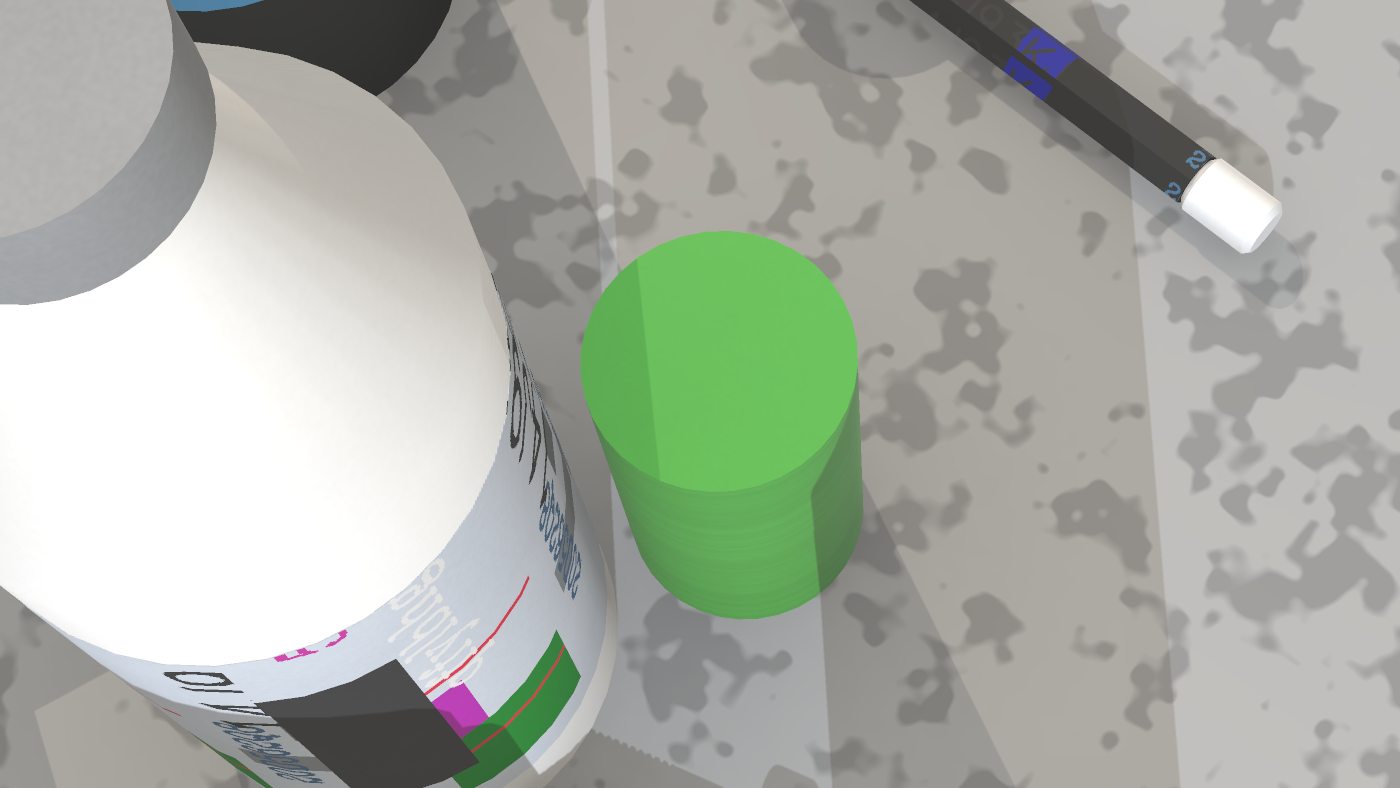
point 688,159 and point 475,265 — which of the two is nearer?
point 475,265

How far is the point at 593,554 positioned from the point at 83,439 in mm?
124

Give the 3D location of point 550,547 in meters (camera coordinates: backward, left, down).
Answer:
(-0.295, 0.018, 0.018)

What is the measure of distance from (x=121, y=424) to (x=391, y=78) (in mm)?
184

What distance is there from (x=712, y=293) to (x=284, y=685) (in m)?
0.08

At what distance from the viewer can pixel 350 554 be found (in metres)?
0.23

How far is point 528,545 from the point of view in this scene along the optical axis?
0.28 m

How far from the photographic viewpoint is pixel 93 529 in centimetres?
22.5

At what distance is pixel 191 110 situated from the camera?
0.20m

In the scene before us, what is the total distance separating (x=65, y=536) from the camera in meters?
0.23

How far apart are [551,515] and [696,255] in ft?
0.14

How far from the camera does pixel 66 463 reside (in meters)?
0.22

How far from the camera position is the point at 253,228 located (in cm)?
21.3

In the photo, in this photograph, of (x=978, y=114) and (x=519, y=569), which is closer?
(x=519, y=569)

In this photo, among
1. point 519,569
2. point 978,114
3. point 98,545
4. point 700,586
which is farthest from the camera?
point 978,114

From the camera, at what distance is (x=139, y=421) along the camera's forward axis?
0.707 feet

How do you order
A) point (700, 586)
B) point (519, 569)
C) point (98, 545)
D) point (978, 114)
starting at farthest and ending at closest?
point (978, 114)
point (700, 586)
point (519, 569)
point (98, 545)

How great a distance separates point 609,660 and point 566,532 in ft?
0.18

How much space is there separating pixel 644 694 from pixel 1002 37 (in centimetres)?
11.4

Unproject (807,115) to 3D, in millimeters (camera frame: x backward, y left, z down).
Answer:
(-387, -17, -44)

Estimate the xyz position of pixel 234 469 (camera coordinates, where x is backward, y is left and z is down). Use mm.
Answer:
(-222, 42, 7)

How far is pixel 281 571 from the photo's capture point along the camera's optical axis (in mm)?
232
